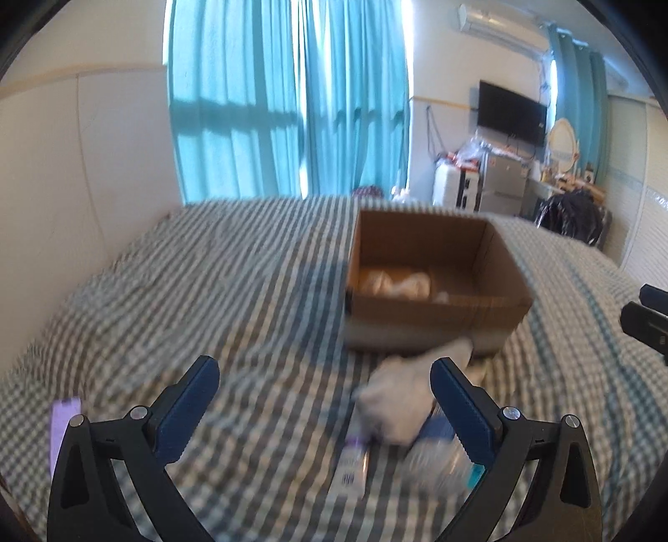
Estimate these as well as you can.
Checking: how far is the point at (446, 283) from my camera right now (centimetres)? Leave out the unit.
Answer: 38.6
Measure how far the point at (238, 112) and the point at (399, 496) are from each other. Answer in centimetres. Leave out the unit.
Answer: 138.1
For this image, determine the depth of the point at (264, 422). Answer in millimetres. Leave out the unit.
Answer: 221
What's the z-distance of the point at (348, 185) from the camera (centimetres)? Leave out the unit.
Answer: 227.6
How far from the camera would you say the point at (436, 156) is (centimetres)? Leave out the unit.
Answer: 183.6
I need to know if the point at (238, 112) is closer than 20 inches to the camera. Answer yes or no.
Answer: No.
